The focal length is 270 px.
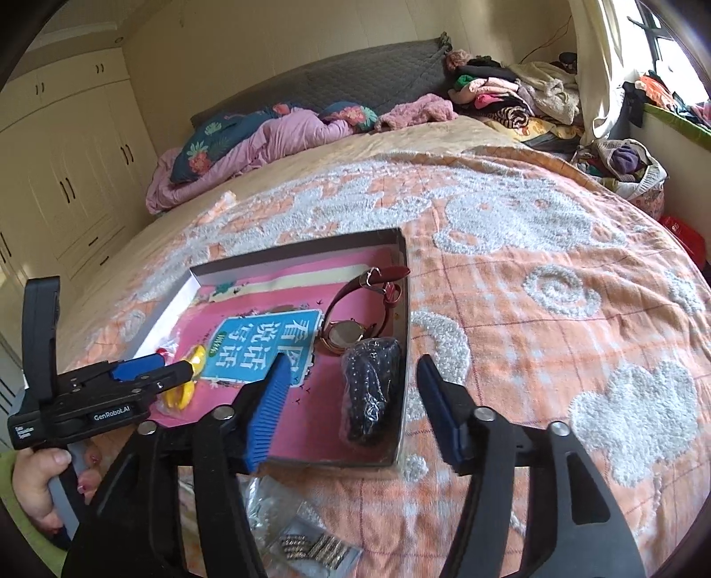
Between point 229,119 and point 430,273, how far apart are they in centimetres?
166.5

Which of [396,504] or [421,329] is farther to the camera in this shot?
[421,329]

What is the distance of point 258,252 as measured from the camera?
0.32 m

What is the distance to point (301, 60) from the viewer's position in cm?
152.4

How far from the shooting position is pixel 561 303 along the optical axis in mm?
179

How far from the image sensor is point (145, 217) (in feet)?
6.54

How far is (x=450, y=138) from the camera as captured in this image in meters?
0.78

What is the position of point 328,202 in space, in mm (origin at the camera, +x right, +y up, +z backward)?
(-47, 171, -503)

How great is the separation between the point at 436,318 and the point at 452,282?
47 millimetres

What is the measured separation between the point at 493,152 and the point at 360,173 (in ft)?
1.08

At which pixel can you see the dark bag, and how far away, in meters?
(373, 391), 0.144 meters

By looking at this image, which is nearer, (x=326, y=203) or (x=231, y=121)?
(x=326, y=203)

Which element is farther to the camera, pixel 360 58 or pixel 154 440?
pixel 360 58

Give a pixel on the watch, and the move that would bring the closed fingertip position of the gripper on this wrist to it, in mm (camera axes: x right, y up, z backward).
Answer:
(350, 329), offset (-3, 7, -89)

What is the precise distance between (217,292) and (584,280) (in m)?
0.42

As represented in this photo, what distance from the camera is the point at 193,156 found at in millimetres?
1177

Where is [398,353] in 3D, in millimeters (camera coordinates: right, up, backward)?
(28, -38, -166)

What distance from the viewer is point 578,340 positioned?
0.15m

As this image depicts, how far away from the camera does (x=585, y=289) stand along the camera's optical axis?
17.8 centimetres
